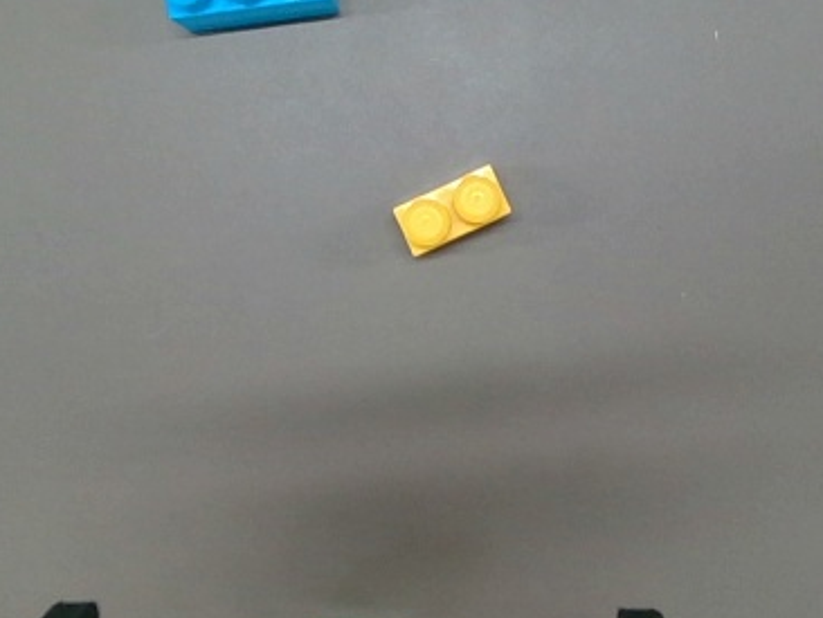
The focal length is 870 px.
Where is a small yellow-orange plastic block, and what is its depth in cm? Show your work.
Position in the image: (435, 219)
Edges: (405, 233), (501, 188)
Size in pixels = √((501 − 405)² + (233 − 188)²) = 106 px
Real size ≈ 6.0 cm
Distance from the camera = focal length × real size / size in pixels = 870 × 6.0 / 106 = 49.2 cm
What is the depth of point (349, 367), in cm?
55.0
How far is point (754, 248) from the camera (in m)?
0.534
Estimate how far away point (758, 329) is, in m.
0.540
